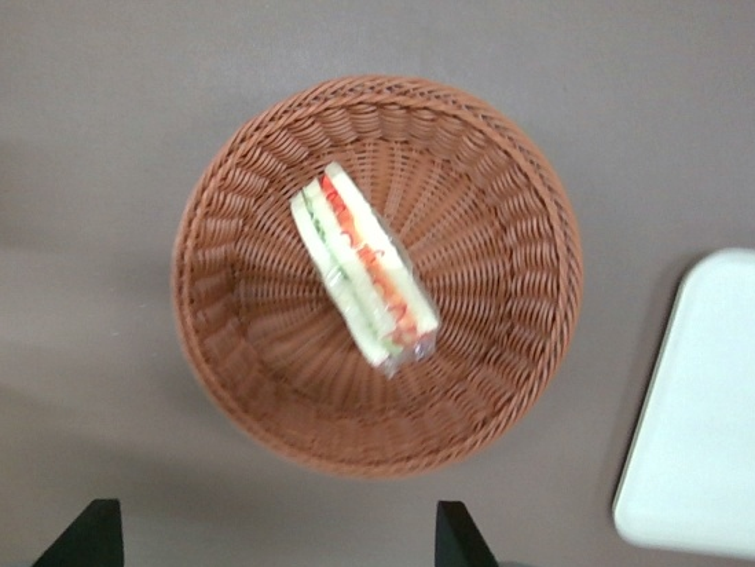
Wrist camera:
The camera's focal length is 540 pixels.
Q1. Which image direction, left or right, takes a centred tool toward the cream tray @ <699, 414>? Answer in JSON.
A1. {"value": "right"}

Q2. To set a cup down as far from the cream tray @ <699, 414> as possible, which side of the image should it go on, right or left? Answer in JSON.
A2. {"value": "left"}

